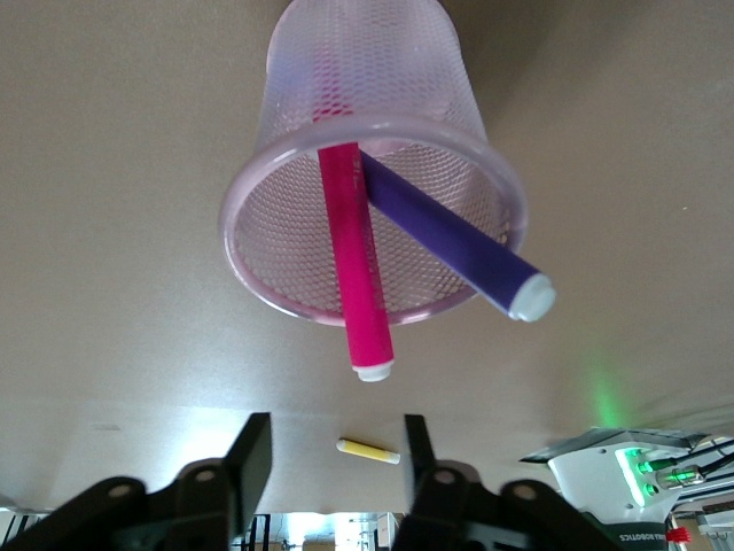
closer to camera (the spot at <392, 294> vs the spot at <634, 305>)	the spot at <392, 294>
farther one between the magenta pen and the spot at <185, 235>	the spot at <185, 235>
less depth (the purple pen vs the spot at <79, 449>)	the purple pen
